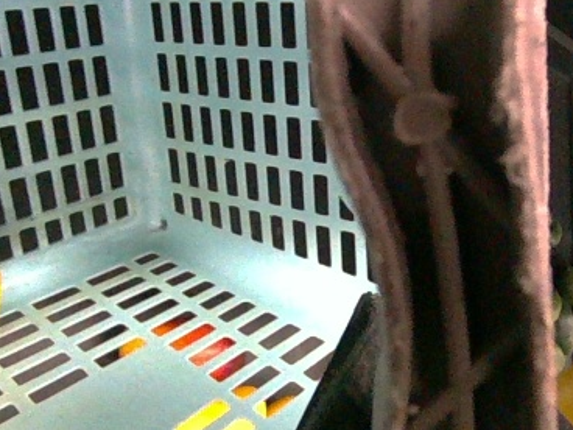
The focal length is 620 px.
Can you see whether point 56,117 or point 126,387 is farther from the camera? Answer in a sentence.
That's point 56,117.
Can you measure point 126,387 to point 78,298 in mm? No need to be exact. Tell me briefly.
Roughly 73 mm.
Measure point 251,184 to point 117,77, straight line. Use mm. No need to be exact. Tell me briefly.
approx 95 mm
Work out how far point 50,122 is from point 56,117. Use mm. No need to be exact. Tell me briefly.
Roughly 4 mm.
